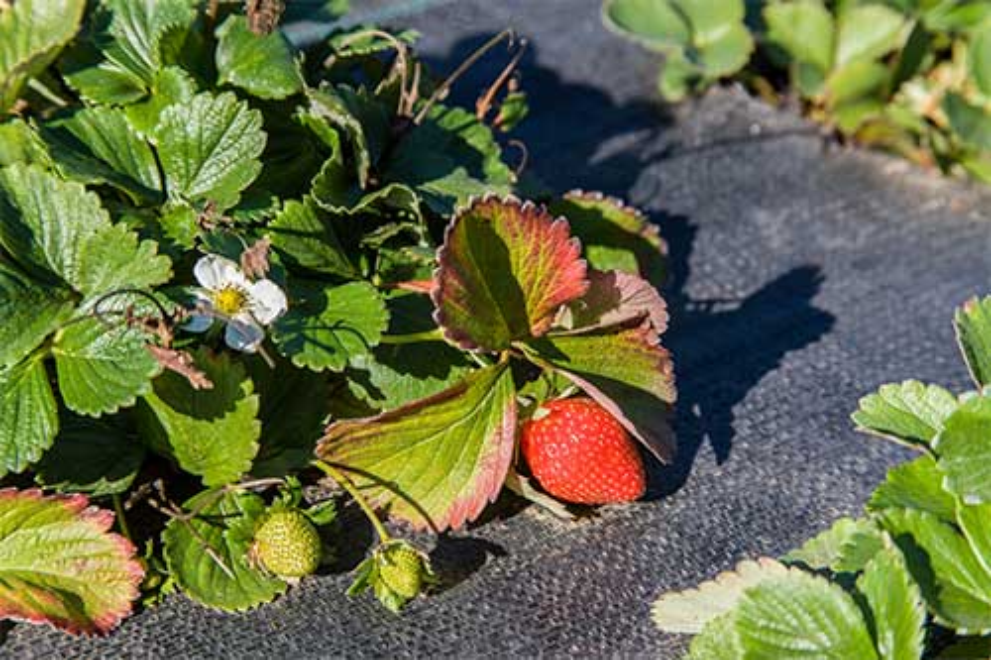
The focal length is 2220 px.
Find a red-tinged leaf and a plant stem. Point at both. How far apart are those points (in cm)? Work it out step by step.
Red-tinged leaf: at (433, 450), depth ≈ 61.1 cm
Plant stem: at (355, 496), depth ≈ 61.0 cm
Difference in the image plane ≈ 2.5 cm
Depth difference = 61.1 − 61.0 = 0.1 cm
Distance = √(difference in the image plane² + depth difference²) = √(2.5² + 0.1²) = 2.5 cm
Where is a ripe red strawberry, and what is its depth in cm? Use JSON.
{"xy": [583, 454], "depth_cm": 62.0}
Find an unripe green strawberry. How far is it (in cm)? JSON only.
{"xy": [288, 544], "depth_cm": 59.8}
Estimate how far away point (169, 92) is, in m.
0.642
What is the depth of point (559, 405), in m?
0.628
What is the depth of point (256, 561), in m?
0.604
